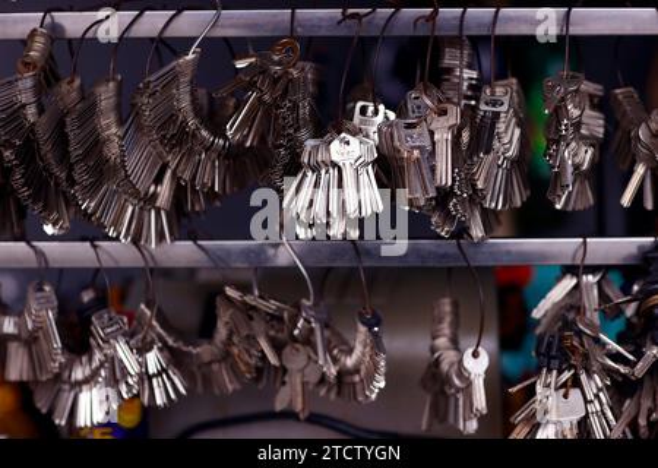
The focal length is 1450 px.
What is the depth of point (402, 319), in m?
1.11
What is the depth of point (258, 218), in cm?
101.4
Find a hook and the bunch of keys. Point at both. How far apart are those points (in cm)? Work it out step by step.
Hook: pixel (350, 53), depth ≈ 95.6 cm
Bunch of keys: pixel (454, 375), depth ≈ 98.8 cm
Gap across the image ≈ 22.6 cm
Depth gap = 98.8 - 95.6 = 3.2 cm
Total distance = √(gap across the image² + depth gap²) = √(22.6² + 3.2²) = 22.8 cm
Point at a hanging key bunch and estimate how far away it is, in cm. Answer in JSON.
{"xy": [335, 174], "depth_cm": 92.6}
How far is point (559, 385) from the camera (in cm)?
96.4
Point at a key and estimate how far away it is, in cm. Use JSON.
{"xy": [443, 141], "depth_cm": 93.1}
